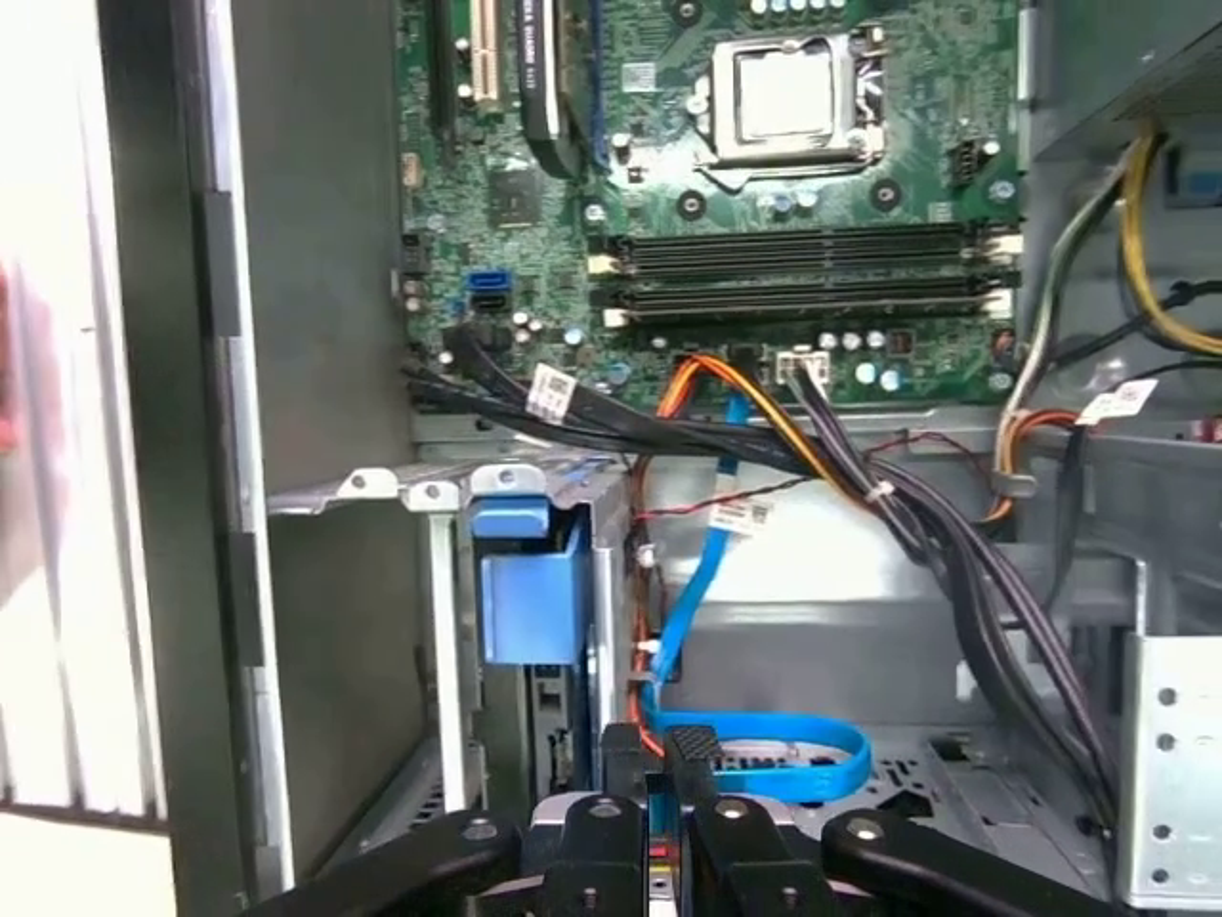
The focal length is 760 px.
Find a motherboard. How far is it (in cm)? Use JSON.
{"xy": [774, 186], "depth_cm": 29.8}
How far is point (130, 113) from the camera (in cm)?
16.1
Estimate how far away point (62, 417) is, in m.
0.364
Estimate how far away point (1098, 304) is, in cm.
29.5
